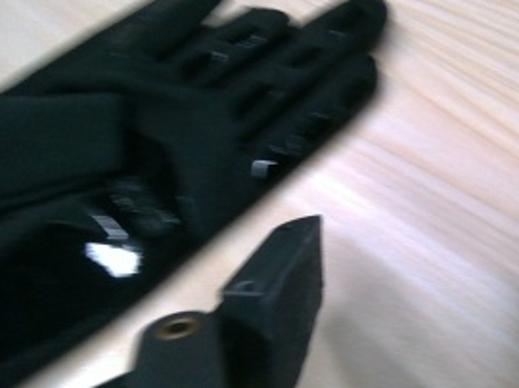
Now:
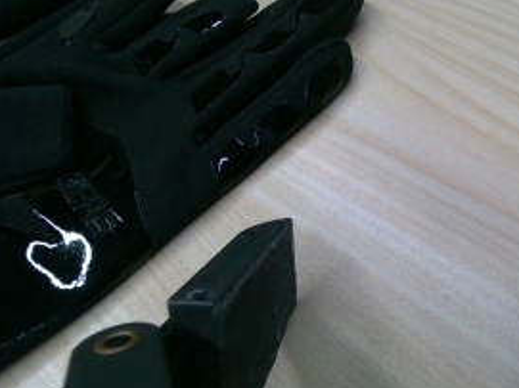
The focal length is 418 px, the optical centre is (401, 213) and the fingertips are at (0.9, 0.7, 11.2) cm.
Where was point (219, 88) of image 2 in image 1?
[256, 98]
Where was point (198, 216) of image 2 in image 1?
[235, 219]
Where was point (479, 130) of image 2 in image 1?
[500, 145]
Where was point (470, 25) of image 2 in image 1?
[492, 46]
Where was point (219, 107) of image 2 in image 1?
[257, 116]
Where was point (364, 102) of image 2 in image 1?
[393, 116]
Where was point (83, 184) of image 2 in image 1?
[131, 186]
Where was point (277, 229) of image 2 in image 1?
[309, 225]
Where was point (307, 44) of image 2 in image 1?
[338, 60]
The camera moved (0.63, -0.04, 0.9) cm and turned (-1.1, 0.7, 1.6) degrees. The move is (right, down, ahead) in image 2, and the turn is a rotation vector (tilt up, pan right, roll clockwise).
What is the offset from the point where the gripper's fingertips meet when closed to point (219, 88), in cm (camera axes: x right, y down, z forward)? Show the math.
Same point in image 1: (256, 98)
Lens distortion: small
Corrected for the turn = (256, 98) rotated by (1.1, -0.7, -1.6) degrees = (246, 93)
Shift in x = 246 − 219 = 27 px
Pixels from centre = 246 − 401 = -155 px
Depth = (focal length × move right − pixels from centre × move ahead) / shift = (418 × 0.63 − (-155) × 0.9) / 27 = (263.34 − (-139.5)) / 27 = 402.84 / 27 = 14.9 cm
Right of the camera = (x − centre x) × depth / focal length = (219 − 401) × 14.9 / 418 = -6.5 cm
Down from the camera = (y − centre y) × depth / focal length = (88 − 213) × 14.9 / 418 = -4.5 cm
From the fingertips = (right, down, depth) − fingertips = (-6.5, -4.5, 14.9) − (0.9, 0.7, 11.2) = (-7.4, -5.2, 3.7) cm
Would closing now pinch that exact spot? no
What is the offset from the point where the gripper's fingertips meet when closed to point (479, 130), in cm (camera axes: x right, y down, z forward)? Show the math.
Same point in image 1: (500, 145)
Lens distortion: small
Corrected for the turn = (500, 145) rotated by (1.1, -0.7, -1.6) degrees = (493, 134)
Shift in x = 493 − 479 = 14 px
Pixels from centre = 493 − 401 = 92 px
Depth = (focal length × move right − pixels from centre × move ahead) / shift = (418 × 0.63 − 92 × 0.9) / 14 = (263.34 − 82.8) / 14 = 180.54 / 14 = 12.9 cm
Right of the camera = (x − centre x) × depth / focal length = (479 − 401) × 12.9 / 418 = 2.4 cm
Down from the camera = (y − centre y) × depth / focal length = (130 − 213) × 12.9 / 418 = -2.6 cm
From the fingertips = (right, down, depth) − fingertips = (2.4, -2.6, 12.9) − (0.9, 0.7, 11.2) = (1.5, -3.3, 1.7) cm
Would closing now pinch that exact spot? no
